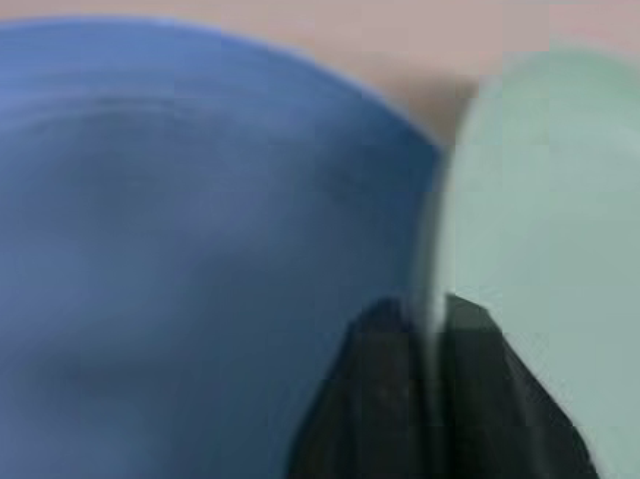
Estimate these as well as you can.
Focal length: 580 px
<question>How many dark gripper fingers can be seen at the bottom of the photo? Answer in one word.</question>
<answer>Two</answer>
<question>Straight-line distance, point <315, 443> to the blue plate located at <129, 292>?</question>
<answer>approx 84 mm</answer>
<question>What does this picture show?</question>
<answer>A blurry close-up shows a dark gripper at the rim of a pale green dish, next to a blue dish on a pinkish-beige surface.</answer>
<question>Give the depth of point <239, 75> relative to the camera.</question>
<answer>I'd estimate 171 mm.</answer>
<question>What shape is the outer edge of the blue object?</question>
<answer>The blue object's outer edge is curved, like part of a circle.</answer>
